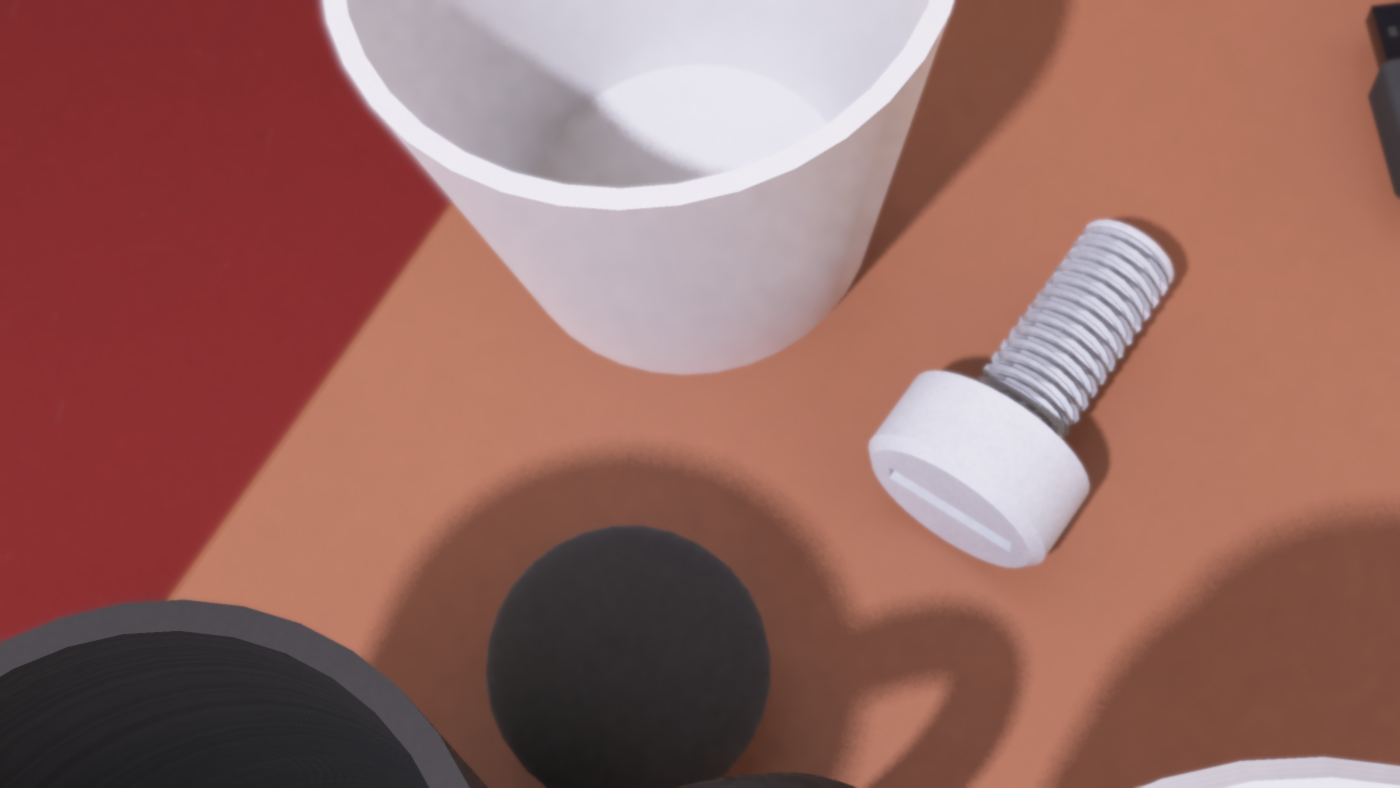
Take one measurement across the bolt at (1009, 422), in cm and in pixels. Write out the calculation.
Physical size ≈ 5.5 cm
Edges: (934, 532), (1141, 232)
Size in the image = √((1141 - 934)² + (532 - 232)²) = 364 px
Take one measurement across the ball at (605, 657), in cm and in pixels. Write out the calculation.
Physical size ≈ 3.8 cm
Edges: (487, 657), (769, 657)
Size in the image = 769 - 487 = 282 px
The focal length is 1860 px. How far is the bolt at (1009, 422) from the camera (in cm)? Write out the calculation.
Distance = focal length · physical size / size in the image = 1860 · 5.5 / 364 = 28.1 cm
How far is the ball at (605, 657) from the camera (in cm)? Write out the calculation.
Distance = focal length · physical size / size in the image = 1860 · 3.8 / 282 = 25.1 cm
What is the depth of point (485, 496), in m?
0.296
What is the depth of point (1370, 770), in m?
0.140
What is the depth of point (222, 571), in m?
0.294
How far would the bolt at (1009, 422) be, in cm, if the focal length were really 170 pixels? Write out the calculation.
Distance = focal length · physical size / size in the image = 170 · 5.5 / 364 = 2.6 cm
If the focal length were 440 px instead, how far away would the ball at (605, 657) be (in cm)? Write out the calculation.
Distance = focal length · physical size / size in the image = 440 · 3.8 / 282 = 5.9 cm
